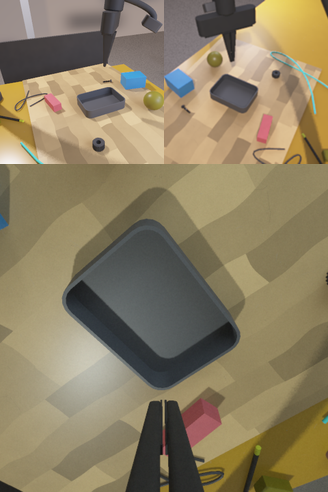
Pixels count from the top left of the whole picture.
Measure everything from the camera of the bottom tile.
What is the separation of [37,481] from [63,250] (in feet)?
1.04

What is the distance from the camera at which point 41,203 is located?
214 millimetres

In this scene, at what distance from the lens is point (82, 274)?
215mm

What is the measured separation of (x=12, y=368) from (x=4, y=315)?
0.06 m

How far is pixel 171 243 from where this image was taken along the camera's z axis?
20.7 centimetres

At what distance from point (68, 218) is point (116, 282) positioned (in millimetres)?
61

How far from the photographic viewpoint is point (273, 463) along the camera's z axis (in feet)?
1.29

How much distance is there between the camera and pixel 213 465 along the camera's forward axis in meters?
0.39

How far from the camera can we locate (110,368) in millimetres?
294

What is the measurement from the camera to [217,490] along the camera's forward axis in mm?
417

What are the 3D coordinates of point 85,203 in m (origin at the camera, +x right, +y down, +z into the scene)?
(-0.059, -0.094, 0.215)

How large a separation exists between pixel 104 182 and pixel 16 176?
62mm

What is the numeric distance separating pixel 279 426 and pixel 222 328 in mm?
172

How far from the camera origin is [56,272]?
0.24 m

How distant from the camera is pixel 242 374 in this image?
0.31 m

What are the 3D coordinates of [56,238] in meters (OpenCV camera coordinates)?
(-0.085, -0.071, 0.227)

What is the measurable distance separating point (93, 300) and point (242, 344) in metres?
0.15

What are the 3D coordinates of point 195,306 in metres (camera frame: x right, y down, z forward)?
(0.029, -0.020, 0.260)
